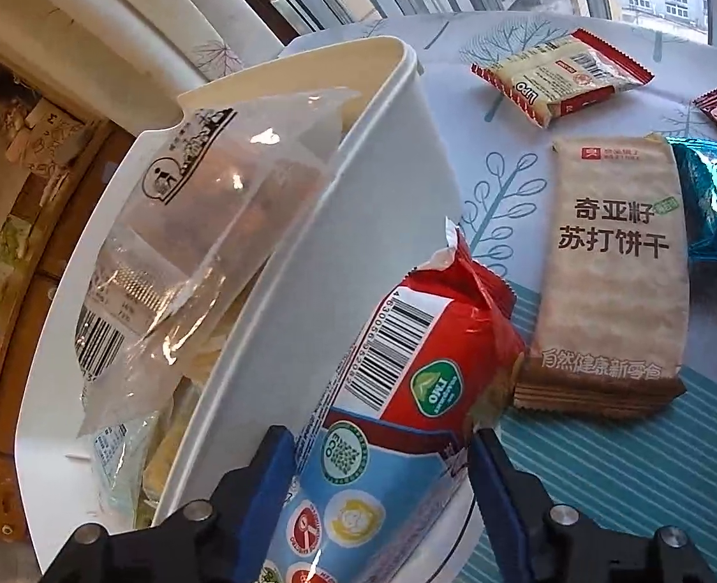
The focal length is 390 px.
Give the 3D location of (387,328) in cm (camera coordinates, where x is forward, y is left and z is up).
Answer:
(9.9, -0.7, -0.9)

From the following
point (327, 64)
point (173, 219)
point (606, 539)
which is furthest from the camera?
point (327, 64)

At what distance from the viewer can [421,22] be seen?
279mm

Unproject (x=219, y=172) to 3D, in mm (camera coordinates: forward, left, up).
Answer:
(82, 31, 27)

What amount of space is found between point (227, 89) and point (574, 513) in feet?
0.817

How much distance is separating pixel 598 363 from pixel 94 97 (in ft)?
1.583

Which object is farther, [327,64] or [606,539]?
[327,64]

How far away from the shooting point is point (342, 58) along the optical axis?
14.1cm

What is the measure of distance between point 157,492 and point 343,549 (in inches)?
4.40

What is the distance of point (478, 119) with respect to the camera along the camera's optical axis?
19.9cm

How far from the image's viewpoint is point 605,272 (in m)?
0.121

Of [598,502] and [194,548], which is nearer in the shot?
[194,548]

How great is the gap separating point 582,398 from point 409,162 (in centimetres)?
9.9

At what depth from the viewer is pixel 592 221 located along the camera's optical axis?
131 mm

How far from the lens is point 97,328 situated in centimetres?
8.7

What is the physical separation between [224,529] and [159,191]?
0.256 feet

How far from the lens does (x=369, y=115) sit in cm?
10.5

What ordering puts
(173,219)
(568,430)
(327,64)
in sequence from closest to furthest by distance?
(173,219) → (568,430) → (327,64)

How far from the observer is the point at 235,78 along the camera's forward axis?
18.7cm

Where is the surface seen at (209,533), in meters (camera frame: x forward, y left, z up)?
(0.065, 0.032, -0.049)

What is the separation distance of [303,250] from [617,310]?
10.5 cm

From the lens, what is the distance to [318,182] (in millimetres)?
96

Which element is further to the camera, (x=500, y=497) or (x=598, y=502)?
(x=598, y=502)
